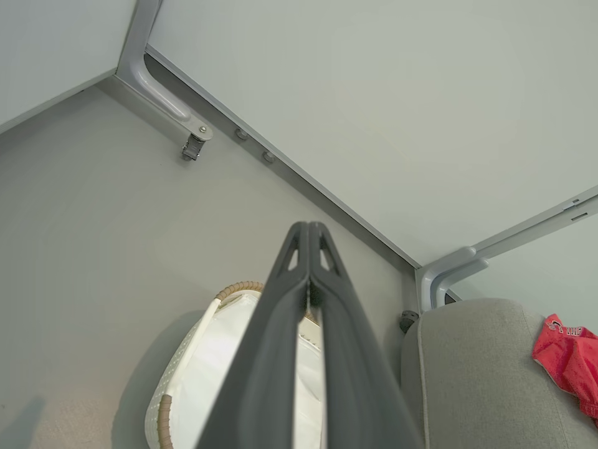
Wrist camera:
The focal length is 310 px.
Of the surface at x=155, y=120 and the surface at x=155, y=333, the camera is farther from the surface at x=155, y=120.
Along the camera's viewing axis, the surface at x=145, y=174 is 0.582 meters out.
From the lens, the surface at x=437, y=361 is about 0.616 meters away.
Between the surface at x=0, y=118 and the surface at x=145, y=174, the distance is 0.232 meters.
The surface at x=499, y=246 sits 0.824 meters from the camera.
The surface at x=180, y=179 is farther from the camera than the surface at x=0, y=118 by 0.254 meters.
